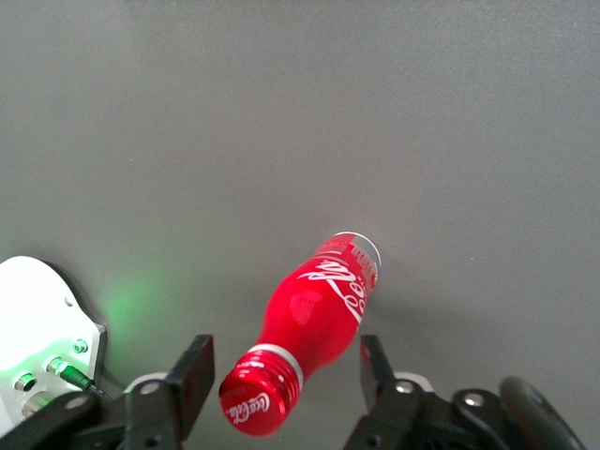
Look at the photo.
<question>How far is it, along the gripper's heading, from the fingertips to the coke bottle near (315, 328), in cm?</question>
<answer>About 0.8 centimetres.</answer>
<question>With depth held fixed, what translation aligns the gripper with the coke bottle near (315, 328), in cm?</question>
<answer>Right by 1.5 centimetres / up by 0.6 centimetres.</answer>
